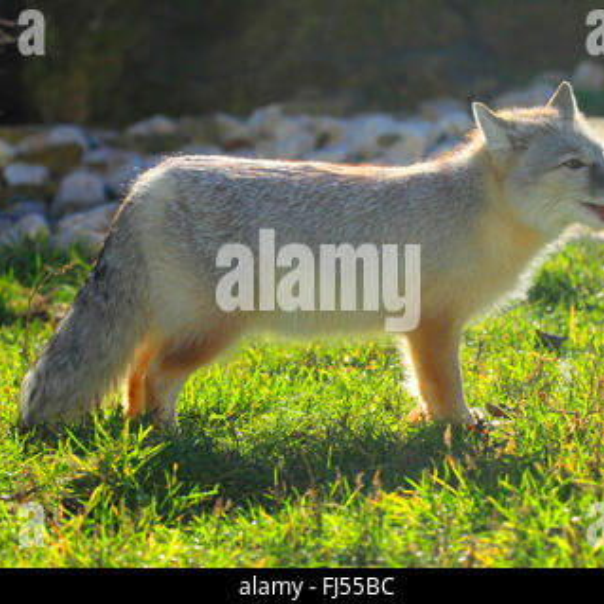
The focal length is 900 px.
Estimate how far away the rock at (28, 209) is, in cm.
898.8
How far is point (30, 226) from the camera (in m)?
8.176
